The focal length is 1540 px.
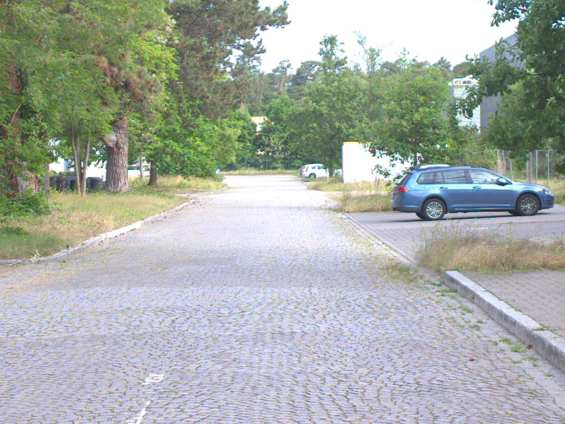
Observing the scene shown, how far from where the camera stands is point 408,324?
15189 mm

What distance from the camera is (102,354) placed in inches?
498

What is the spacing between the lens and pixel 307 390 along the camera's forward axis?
34.7 feet

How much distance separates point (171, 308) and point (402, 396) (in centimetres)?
619

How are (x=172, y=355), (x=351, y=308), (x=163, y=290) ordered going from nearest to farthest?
(x=172, y=355), (x=351, y=308), (x=163, y=290)

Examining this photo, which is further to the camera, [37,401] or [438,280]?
[438,280]

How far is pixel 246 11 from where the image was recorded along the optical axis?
58068 mm

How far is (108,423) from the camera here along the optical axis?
9173 mm

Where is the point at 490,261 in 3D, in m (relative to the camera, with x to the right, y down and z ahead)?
(2.77, 0.65, 20.65)

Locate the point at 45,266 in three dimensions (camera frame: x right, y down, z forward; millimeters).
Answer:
(-3914, 888, 25365)

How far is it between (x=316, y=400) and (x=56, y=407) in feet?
5.53

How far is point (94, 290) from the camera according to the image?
19151 mm

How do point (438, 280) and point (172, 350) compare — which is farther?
point (438, 280)

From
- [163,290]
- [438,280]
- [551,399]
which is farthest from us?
[438,280]

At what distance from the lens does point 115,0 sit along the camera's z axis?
81.1 feet

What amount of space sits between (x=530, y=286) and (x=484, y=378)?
6800 mm

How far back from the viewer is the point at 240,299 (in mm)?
17688

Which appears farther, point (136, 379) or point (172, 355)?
point (172, 355)

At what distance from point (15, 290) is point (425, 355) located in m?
8.57

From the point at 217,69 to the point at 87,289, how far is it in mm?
38143

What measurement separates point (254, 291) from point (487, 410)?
8.57 meters

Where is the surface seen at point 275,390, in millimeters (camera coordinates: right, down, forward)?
(-44, 1203, 10529)

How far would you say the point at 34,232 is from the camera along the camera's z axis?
29253 millimetres
